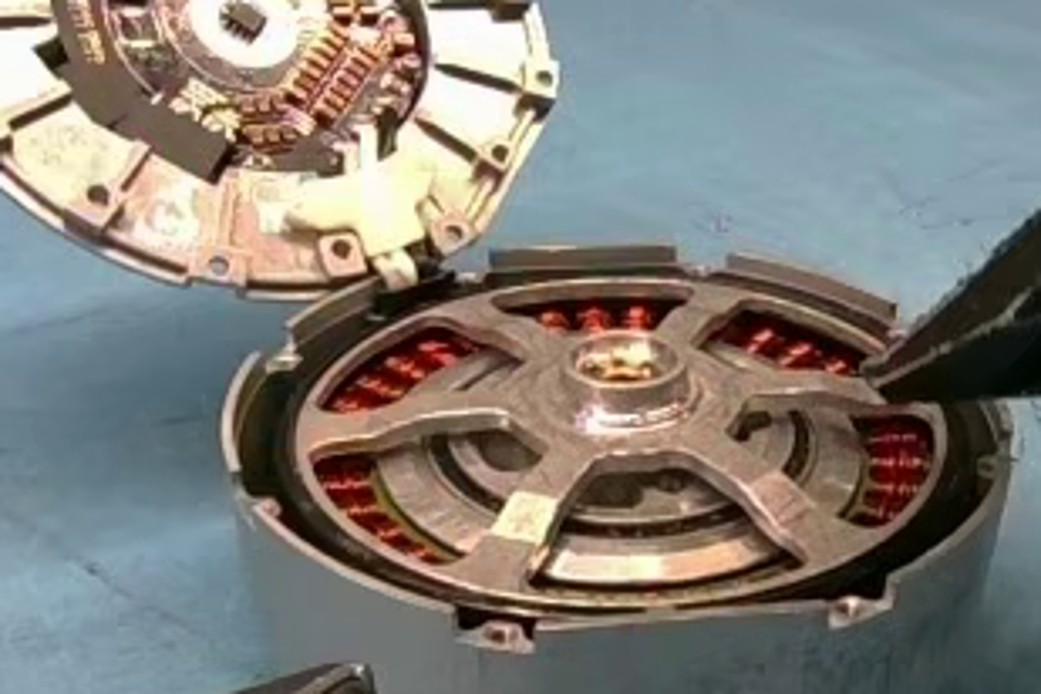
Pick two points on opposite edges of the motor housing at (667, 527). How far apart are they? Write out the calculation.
Real size: about 8.3 cm
Edges: (240, 527), (998, 527)
Size in the image = 998 - 240 = 758 px
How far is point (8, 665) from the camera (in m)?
0.171
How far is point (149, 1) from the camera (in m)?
0.185
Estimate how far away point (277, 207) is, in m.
0.182
